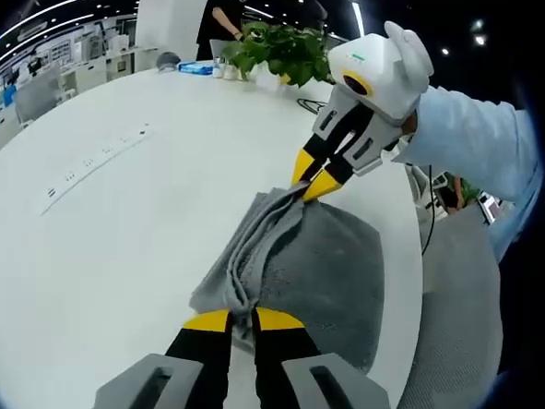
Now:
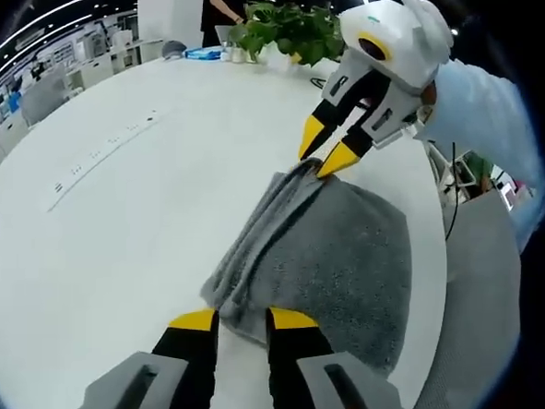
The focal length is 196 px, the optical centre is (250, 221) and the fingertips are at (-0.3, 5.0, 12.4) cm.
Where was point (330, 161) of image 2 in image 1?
[313, 186]
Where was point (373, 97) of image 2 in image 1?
[358, 129]
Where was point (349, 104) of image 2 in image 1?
[336, 138]
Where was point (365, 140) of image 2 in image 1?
[346, 168]
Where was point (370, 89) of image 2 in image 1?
[355, 122]
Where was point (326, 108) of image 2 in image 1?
[317, 142]
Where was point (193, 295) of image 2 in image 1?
[182, 304]
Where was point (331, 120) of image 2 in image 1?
[320, 153]
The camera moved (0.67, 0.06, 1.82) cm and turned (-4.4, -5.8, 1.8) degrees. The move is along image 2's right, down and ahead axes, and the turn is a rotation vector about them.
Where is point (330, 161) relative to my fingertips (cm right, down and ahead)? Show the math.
Match in image 1: (313, 186)
Lens distortion: small
With the camera's turn undone = (313, 186) rotated by (4.4, 5.8, -1.8) degrees = (336, 166)
Disparity in x = 336 - 330 = 6 px, too small to triangulate
Depth by eye ≈ 16.8 cm
Right of the camera ≈ 7.6 cm
Down from the camera ≈ -5.7 cm
From the fingertips = (right, down, depth) - fingertips = (7.6, -5.7, 16.8) - (-0.3, 5.0, 12.4) = (7.9, -10.7, 4.4) cm
Is that point where the fingertips would close? no
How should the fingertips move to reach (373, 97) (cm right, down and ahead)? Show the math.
Match in image 1: (358, 129)
Lens distortion: too large to triangulate
Depth by eye ≈ 13.2 cm
Right of the camera ≈ 11.9 cm
Down from the camera ≈ -12.0 cm
From the fingertips = (right, down, depth) - fingertips = (11.9, -12.0, 13.2) - (-0.3, 5.0, 12.4) = (12.2, -17.0, 0.8) cm
Is that point where the fingertips would close? no
